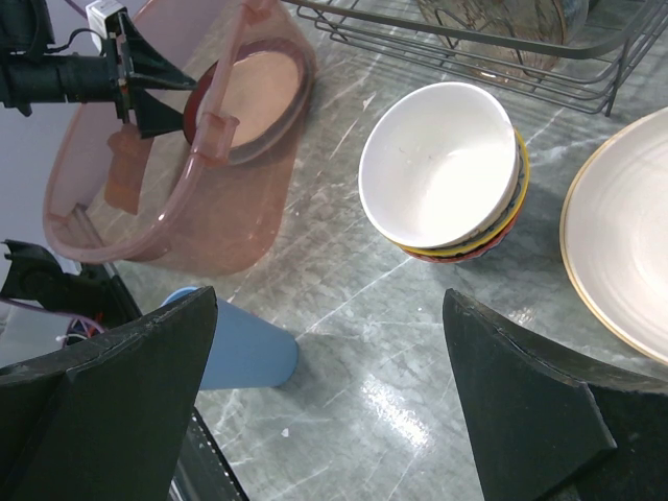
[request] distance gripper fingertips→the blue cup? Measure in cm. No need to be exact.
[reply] around 23 cm
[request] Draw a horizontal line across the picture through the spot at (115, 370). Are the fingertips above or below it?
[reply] above
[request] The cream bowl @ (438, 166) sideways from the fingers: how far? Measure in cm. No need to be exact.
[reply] 8 cm to the right
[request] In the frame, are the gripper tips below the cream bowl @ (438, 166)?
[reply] yes
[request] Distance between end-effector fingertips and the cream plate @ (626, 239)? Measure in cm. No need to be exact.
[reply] around 26 cm
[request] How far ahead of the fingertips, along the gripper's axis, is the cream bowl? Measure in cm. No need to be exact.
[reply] around 17 cm
